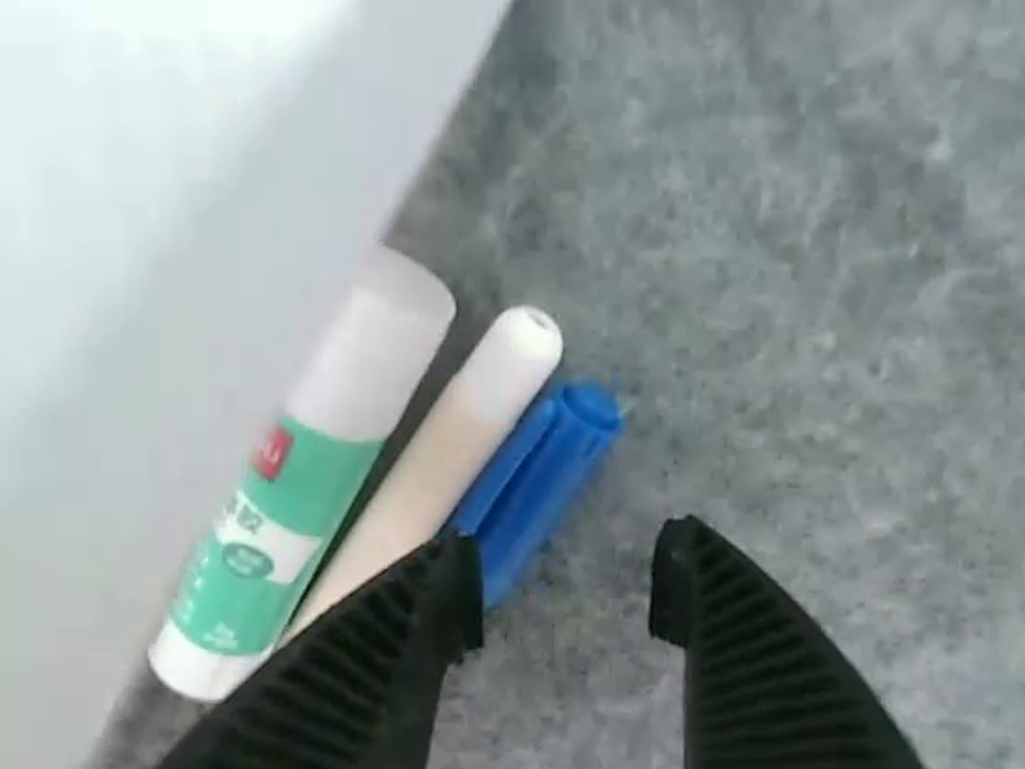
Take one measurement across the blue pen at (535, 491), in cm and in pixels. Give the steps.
Physical size ≈ 1.4 cm
Opposite edges: (493, 460), (562, 511)
Size in pixels = √((562 - 493)² + (511 - 460)²) = 86 px
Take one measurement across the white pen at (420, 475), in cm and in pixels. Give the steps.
Physical size ≈ 1.2 cm
Opposite edges: (398, 459), (457, 502)
Size in pixels = √((457 - 398)² + (502 - 459)²) = 73 px
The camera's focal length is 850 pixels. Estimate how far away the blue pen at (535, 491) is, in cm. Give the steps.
Distance = focal length × physical size / size in pixels = 850 × 1.4 / 86 = 13.8 cm
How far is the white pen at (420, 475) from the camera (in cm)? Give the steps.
Distance = focal length × physical size / size in pixels = 850 × 1.2 / 73 = 14.0 cm
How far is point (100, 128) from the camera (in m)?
0.113
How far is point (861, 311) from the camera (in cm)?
11.9
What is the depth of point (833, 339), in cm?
12.2
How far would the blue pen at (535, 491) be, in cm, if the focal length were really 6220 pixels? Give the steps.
Distance = focal length × physical size / size in pixels = 6220 × 1.4 / 86 = 101.3 cm
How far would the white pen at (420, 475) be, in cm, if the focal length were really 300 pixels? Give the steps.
Distance = focal length × physical size / size in pixels = 300 × 1.2 / 73 = 4.9 cm
